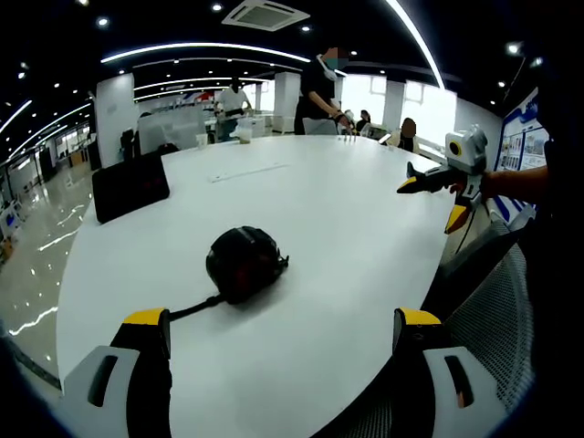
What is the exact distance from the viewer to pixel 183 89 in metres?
4.772

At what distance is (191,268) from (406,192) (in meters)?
0.389

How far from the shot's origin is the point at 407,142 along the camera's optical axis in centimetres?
195.9

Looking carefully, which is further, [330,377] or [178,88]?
[178,88]

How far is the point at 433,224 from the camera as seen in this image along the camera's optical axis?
422 mm

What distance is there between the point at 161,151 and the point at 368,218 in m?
1.194

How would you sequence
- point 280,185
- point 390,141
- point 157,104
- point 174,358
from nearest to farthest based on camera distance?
point 174,358 → point 280,185 → point 390,141 → point 157,104

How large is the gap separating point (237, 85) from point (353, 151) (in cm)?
257.8

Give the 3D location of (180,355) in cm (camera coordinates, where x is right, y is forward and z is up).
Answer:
(-12.6, 16.0, -15.7)

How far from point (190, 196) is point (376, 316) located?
0.502 m

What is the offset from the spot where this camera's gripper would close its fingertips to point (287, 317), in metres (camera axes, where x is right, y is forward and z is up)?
(-0.003, 0.107, -0.061)

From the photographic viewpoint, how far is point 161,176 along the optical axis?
0.449 metres

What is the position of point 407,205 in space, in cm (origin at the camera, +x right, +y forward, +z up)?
(36.9, 51.2, 5.1)

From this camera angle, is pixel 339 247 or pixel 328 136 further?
pixel 328 136

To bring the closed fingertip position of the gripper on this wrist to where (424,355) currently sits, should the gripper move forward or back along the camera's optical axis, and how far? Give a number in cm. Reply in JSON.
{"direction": "back", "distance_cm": 6.1}

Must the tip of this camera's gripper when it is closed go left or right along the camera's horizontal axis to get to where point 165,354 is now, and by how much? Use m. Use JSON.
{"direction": "left", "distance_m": 0.059}

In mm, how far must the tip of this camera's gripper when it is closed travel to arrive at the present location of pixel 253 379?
122

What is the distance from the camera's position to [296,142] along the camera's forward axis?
46.01 inches

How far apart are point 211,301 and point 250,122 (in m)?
1.044

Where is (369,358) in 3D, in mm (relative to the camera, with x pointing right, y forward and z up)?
(96, 171, -161)

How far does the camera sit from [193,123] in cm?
103.6

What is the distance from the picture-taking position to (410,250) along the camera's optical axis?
333 mm

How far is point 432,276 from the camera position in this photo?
27.0 cm

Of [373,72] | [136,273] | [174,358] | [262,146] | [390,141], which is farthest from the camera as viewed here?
[373,72]

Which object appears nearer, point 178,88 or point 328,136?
point 328,136

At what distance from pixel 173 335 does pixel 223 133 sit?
3209 mm

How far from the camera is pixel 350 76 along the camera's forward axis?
452.1 cm
